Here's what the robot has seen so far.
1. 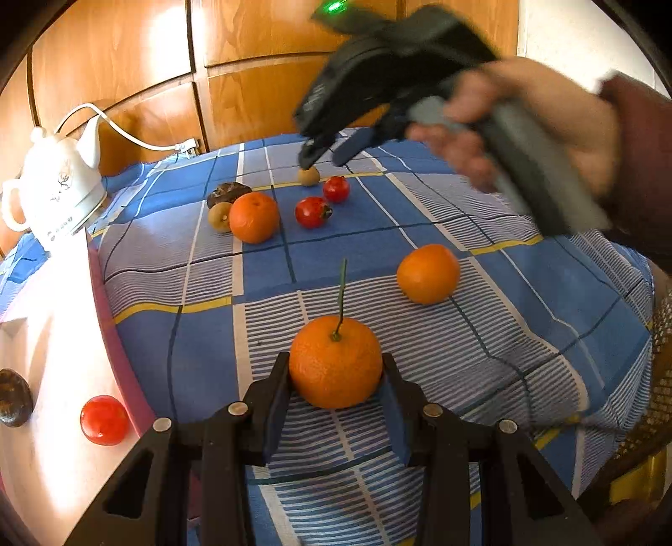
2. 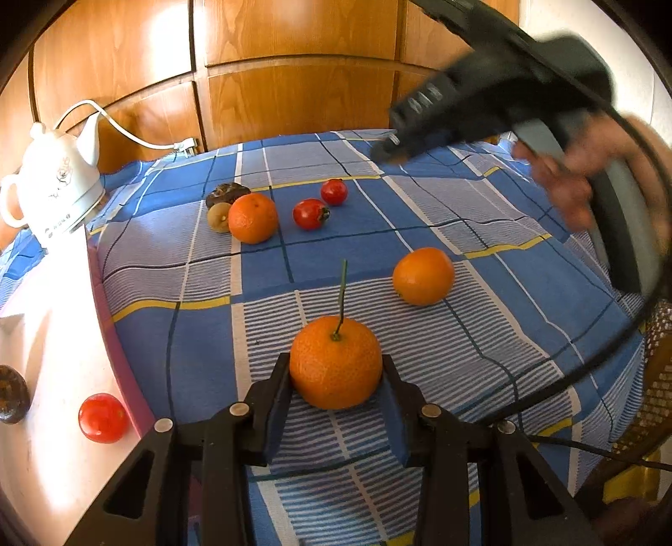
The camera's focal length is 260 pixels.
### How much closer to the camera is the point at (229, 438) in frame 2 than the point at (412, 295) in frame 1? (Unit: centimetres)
8.4

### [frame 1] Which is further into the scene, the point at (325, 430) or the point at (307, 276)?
point at (307, 276)

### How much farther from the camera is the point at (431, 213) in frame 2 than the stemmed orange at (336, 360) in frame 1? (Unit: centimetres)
14.1

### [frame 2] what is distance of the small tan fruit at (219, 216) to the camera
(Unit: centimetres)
19.0

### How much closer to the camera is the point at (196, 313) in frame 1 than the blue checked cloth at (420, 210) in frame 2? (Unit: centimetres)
9.6

